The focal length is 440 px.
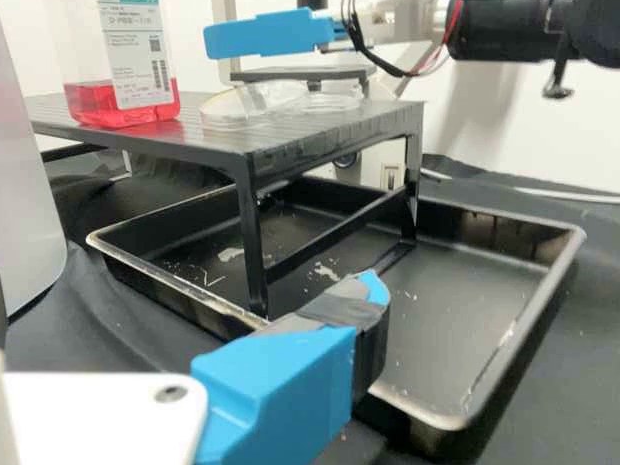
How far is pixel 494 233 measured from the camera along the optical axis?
0.432m

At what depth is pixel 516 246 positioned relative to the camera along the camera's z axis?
1.385ft

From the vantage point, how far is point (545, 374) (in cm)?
29.2

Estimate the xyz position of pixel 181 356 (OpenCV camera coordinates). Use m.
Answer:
(-0.093, 0.090, 0.324)

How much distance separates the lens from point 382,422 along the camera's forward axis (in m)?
0.239

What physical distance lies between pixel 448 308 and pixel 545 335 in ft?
0.226

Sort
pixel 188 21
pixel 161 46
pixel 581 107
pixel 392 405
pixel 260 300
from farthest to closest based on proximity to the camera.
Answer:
pixel 188 21 → pixel 581 107 → pixel 161 46 → pixel 260 300 → pixel 392 405

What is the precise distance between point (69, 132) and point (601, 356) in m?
0.426

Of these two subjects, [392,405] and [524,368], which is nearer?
[392,405]

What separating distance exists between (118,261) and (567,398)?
0.349 m

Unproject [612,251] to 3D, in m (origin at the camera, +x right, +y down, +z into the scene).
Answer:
(0.289, 0.018, 0.437)

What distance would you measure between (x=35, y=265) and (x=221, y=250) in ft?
0.550

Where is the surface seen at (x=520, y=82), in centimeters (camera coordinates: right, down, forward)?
(29.6, -21.1, 64.1)

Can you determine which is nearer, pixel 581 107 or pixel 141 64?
pixel 141 64

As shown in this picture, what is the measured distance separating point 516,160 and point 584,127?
95 mm

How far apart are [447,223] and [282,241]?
0.175m

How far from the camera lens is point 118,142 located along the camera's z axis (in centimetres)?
33.0

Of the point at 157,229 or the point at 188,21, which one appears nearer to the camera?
the point at 157,229

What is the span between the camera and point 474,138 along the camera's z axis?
706mm

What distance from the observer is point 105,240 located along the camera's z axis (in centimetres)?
42.4

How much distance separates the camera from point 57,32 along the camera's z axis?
0.344 metres

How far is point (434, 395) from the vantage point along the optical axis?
279mm

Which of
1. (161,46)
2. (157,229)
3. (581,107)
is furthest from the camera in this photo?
(581,107)
